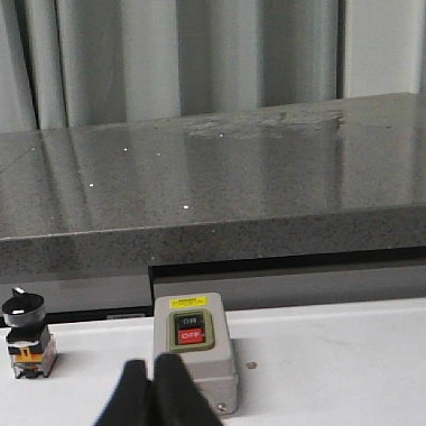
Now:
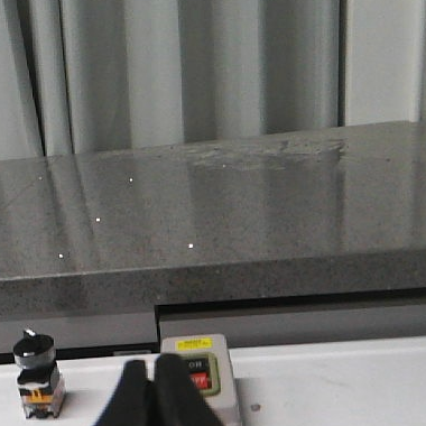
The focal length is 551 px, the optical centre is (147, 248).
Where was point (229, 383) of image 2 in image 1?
[224, 338]
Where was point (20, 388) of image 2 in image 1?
[9, 347]
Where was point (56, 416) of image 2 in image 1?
[47, 376]
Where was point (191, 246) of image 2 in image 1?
[186, 207]
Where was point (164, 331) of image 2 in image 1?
[158, 291]
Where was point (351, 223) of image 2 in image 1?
[351, 184]
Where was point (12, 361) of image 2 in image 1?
[2, 323]
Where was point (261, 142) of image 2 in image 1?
[259, 114]
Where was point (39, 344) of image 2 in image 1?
[29, 302]
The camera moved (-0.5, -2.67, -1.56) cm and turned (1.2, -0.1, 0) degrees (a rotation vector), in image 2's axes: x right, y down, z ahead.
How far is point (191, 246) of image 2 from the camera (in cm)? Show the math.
In image 1: (186, 207)
Lens distortion: small
Corrected for the turn = (186, 207) rotated by (-1.2, 0.1, 0) degrees = (187, 219)
Shift in y = 219 - 246 = -27 px
Pixels from centre = 219 - 248 = -29 px
Depth = (focal length * move down - pixels from centre * move ahead) / shift = (551 * (-2.67) - (-29) * (-1.56)) / (-27) = (-1471.17 - 45.24) / (-27) = -1516.41 / (-27) = 56.2 cm
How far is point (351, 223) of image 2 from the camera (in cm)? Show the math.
In image 1: (351, 184)
Lens distortion: small
Corrected for the turn = (351, 184) rotated by (-1.2, 0.1, 0) degrees = (352, 196)
Shift in y = 196 - 223 = -27 px
Pixels from centre = 196 - 248 = -52 px
Depth = (focal length * move down - pixels from centre * move ahead) / shift = (551 * (-2.67) - (-52) * (-1.56)) / (-27) = (-1471.17 - 81.12) / (-27) = -1552.29 / (-27) = 57.5 cm
